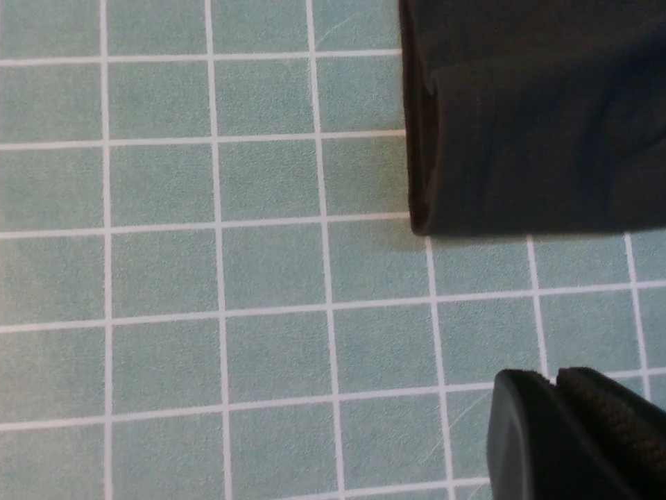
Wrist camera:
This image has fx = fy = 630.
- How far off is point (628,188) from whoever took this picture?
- 0.301 m from the camera.
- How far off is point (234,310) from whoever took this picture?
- 0.274 m from the camera.
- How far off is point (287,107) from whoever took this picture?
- 0.293 m from the camera.
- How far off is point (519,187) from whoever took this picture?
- 0.290 m from the camera.
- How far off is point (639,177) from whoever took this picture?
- 0.302 m from the camera.
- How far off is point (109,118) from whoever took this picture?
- 0.282 m from the camera.
